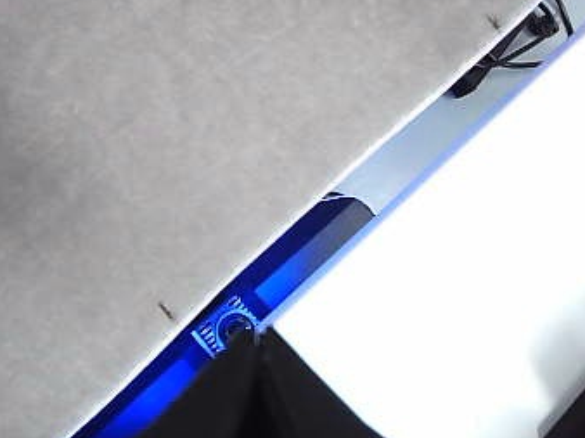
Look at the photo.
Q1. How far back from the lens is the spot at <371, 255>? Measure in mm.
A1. 351mm.

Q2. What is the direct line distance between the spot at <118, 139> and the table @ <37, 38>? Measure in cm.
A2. 5.3cm.

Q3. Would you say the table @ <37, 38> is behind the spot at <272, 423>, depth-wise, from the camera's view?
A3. Yes.

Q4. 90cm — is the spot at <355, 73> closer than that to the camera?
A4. Yes.

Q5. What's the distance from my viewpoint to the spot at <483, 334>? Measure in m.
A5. 0.363m.

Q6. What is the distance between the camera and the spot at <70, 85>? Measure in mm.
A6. 321mm.

